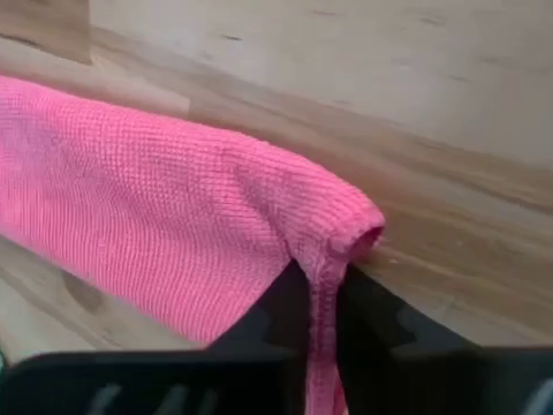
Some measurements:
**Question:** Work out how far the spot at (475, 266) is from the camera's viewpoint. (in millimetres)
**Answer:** 87

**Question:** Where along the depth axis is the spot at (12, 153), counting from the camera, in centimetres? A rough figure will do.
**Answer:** 16

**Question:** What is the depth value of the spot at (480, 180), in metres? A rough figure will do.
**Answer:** 0.08

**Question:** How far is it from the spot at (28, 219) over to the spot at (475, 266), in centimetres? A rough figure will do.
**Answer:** 17

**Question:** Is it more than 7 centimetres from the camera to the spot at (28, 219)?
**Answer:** Yes

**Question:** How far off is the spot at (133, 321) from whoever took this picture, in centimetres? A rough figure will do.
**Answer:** 16

